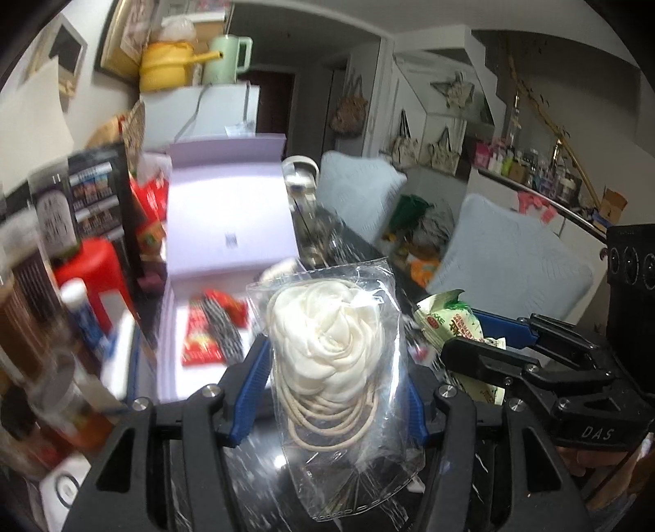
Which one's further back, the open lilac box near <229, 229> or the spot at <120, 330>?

the open lilac box near <229, 229>

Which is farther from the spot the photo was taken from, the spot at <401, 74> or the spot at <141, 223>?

the spot at <401, 74>

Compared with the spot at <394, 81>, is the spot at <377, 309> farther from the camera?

nope

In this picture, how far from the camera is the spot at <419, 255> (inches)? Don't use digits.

seventy-seven inches

